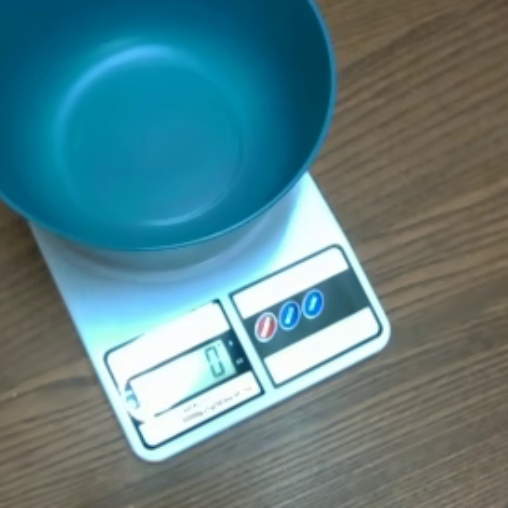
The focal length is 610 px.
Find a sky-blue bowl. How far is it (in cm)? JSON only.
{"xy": [142, 92], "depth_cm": 32.7}
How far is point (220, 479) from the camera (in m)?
0.32
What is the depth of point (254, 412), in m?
0.32
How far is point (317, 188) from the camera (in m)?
0.34
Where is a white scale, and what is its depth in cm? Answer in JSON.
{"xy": [220, 334], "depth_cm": 31.9}
